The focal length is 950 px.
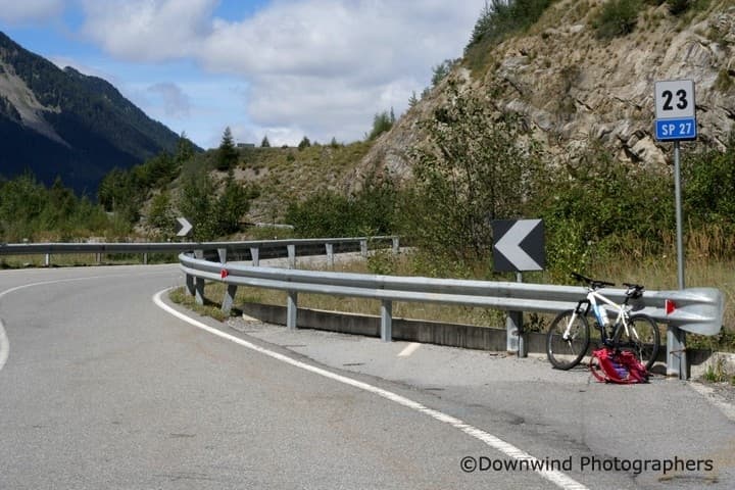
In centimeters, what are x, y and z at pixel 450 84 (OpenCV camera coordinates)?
(169, -327, 1925)

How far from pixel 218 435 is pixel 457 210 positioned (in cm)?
1199

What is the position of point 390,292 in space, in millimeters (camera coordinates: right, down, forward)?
(292, 604, 12023)

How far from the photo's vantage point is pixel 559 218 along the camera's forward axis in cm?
1936

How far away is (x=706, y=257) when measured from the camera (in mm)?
16641

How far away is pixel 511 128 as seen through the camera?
18609 mm

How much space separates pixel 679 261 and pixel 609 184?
10.8 metres

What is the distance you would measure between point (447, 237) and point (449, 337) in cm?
713

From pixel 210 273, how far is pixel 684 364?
9.15 m

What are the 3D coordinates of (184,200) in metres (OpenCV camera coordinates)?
(-8.52, -2.07, 43.97)

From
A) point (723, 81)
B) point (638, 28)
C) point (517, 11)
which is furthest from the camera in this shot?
point (517, 11)

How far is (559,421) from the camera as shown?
24.3 ft

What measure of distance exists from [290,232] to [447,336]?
3525cm

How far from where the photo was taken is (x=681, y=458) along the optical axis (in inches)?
243

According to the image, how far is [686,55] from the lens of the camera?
37.7 meters

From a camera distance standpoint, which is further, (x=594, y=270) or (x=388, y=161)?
(x=388, y=161)

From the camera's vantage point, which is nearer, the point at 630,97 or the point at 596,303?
the point at 596,303

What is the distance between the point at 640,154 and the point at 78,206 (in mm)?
35537

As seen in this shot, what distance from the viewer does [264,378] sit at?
950cm

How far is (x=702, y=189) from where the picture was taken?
19062 mm

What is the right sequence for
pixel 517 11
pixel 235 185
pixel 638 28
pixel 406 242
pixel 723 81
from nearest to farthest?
pixel 406 242, pixel 723 81, pixel 638 28, pixel 517 11, pixel 235 185

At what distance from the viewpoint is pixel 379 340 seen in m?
12.3

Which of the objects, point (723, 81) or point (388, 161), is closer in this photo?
point (723, 81)
